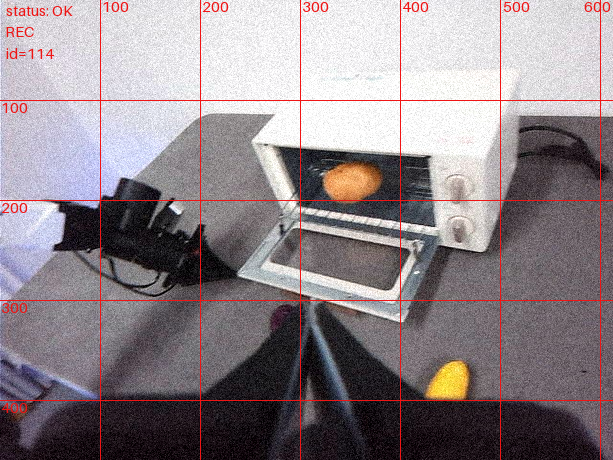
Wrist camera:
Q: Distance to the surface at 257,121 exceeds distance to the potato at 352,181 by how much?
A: Compared with the potato at 352,181, the surface at 257,121 is farther from the lens by 0.489m.
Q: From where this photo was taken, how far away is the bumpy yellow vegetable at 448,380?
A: Measured from the camera, the bumpy yellow vegetable at 448,380 is 0.507m away.
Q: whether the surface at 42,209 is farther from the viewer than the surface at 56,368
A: Nope.
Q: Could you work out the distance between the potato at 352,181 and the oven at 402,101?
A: From the potato at 352,181 to the oven at 402,101 it is 0.139m.
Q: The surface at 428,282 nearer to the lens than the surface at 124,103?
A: Yep.
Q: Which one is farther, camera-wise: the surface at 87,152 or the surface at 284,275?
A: Comparing the surface at 87,152 with the surface at 284,275, the object at greater depth is the surface at 87,152.
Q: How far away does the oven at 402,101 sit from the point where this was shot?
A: Along the camera's viewing axis, the oven at 402,101 is 0.642m out.
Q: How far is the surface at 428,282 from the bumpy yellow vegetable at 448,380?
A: Between the surface at 428,282 and the bumpy yellow vegetable at 448,380, the distance is 0.178m.
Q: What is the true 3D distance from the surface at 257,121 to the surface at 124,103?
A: Going straight from the surface at 257,121 to the surface at 124,103 covers 0.497m.
